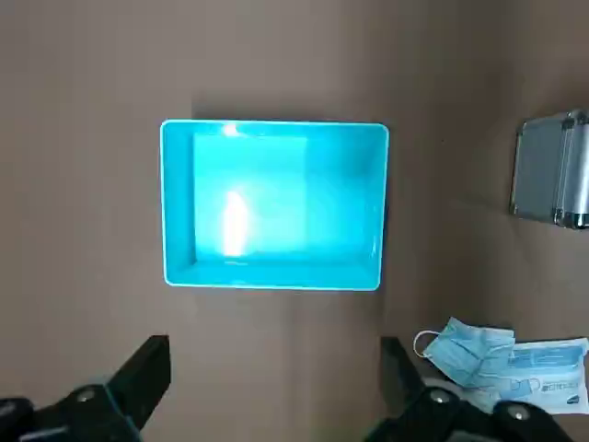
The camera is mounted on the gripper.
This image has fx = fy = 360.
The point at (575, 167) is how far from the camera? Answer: 46.4 cm
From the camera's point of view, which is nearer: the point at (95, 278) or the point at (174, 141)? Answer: the point at (174, 141)
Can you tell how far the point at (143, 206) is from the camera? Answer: 61.4 cm
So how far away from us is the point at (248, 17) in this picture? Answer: 57.0 cm
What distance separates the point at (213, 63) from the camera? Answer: 58.0 cm
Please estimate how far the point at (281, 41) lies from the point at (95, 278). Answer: 51.8 cm
